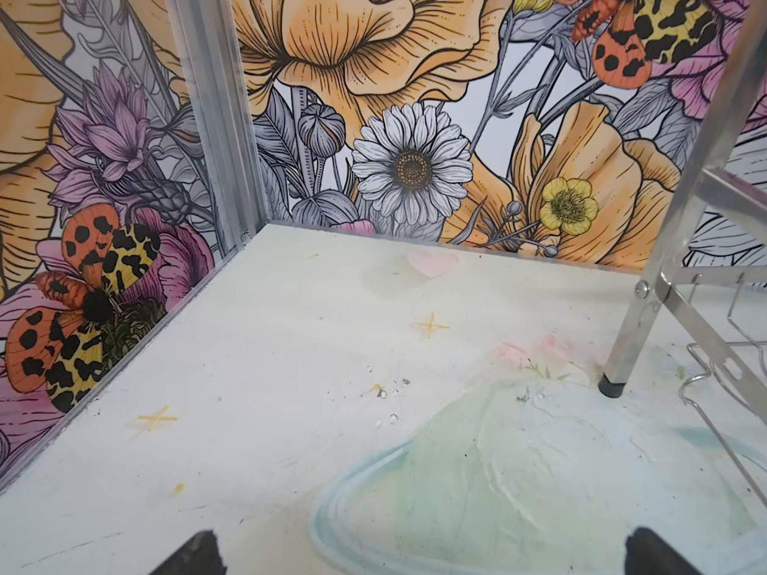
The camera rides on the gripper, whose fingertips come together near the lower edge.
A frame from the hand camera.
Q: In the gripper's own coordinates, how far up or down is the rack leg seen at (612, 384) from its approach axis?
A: down 0.073 m
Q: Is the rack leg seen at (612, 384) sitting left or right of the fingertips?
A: right
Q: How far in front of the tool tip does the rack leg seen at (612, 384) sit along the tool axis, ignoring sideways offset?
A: 0.170 m
